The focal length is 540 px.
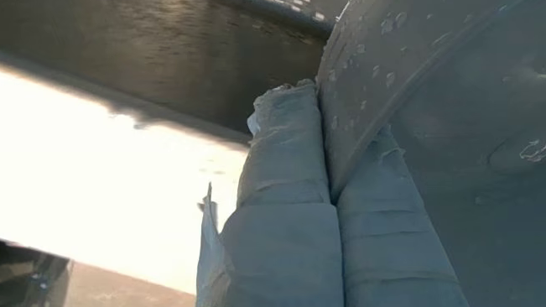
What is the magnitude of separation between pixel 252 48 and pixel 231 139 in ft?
0.406

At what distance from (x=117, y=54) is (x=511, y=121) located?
0.218m

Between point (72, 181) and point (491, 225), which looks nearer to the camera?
point (491, 225)

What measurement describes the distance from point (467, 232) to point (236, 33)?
0.256m

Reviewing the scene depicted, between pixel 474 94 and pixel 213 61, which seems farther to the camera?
pixel 213 61

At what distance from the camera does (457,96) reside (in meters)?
0.163

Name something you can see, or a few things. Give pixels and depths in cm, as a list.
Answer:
- whitish bowl (525,81): 15.9 cm

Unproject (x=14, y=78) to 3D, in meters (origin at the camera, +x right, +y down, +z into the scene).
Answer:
(-0.123, -0.036, 0.254)

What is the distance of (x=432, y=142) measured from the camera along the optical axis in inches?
6.70

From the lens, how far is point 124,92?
274 millimetres

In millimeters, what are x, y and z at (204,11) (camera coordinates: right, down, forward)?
(-52, -107, 402)

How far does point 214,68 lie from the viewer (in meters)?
0.331

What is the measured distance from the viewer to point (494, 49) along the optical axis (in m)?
0.151

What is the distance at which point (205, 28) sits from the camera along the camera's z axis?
0.380 metres

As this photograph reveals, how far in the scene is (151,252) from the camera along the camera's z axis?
0.297m

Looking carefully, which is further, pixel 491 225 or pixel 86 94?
pixel 86 94

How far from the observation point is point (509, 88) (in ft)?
0.529

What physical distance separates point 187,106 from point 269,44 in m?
0.129
